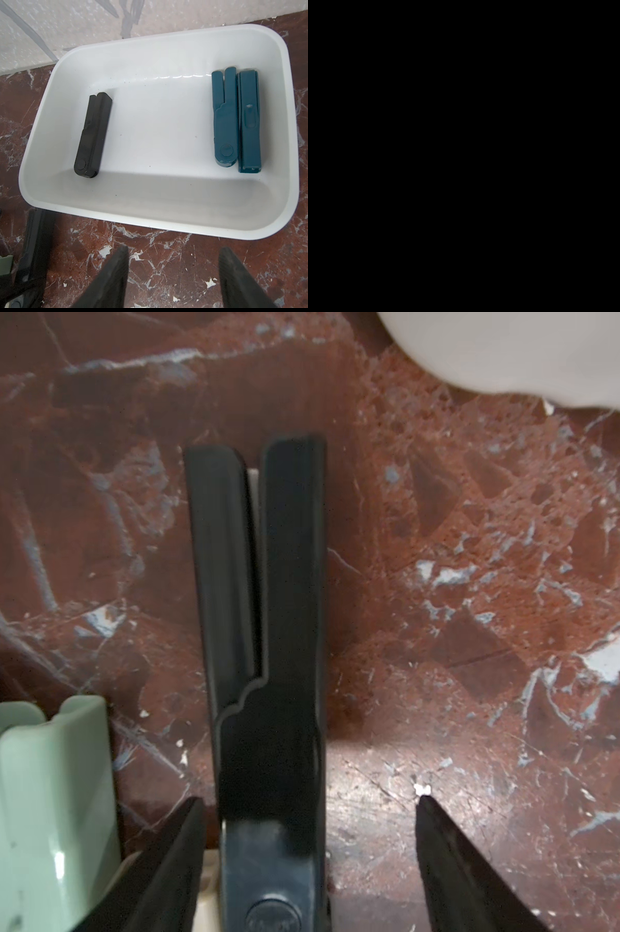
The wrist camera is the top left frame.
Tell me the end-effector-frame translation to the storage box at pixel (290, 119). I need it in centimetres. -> right by 12.4; up by 3.8; forward by 11.7
